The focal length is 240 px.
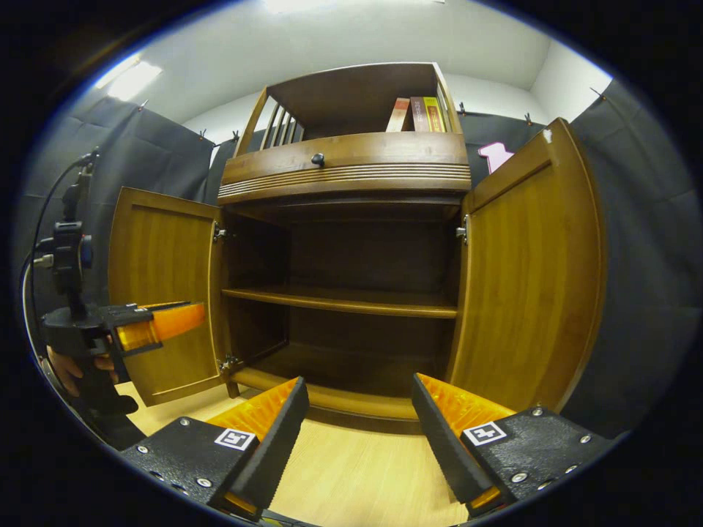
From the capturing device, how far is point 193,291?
45.3cm

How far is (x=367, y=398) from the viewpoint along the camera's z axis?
19.96 inches

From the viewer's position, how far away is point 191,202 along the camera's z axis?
41.8 cm

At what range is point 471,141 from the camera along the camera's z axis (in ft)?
2.615

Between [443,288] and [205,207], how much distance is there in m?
0.725

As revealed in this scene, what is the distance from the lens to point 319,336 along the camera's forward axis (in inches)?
34.12

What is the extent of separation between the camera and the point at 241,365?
590 millimetres

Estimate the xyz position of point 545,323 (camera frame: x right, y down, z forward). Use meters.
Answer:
(0.150, 0.051, 0.129)

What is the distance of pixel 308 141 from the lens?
0.446 m

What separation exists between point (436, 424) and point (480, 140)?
1.134 m

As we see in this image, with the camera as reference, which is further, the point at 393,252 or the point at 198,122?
the point at 198,122

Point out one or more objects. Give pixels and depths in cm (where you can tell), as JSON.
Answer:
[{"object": "bottom shelf", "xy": [334, 366], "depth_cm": 71.2}, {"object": "pale wooden floor", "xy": [356, 475]}, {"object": "shoe cabinet", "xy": [348, 219]}]

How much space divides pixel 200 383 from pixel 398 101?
106.1cm

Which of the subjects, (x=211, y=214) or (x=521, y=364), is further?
(x=211, y=214)

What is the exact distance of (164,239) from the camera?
1.205ft

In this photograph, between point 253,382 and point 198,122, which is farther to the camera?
point 198,122

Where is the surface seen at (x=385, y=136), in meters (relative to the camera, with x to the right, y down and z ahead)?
(0.068, -0.289, 0.403)

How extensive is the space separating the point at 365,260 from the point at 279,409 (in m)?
0.721
